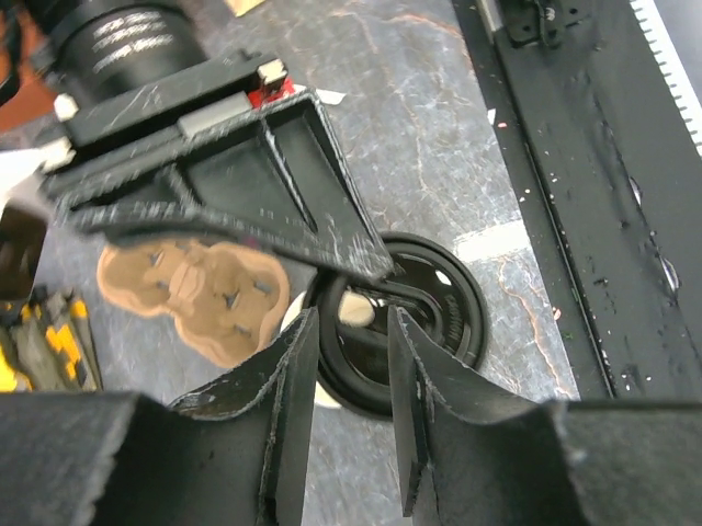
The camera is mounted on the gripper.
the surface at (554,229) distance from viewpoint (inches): 14.3
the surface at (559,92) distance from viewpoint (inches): 14.7
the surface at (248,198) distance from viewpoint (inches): 6.7
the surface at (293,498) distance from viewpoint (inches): 3.7
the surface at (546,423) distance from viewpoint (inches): 1.4
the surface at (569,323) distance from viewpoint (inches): 13.6
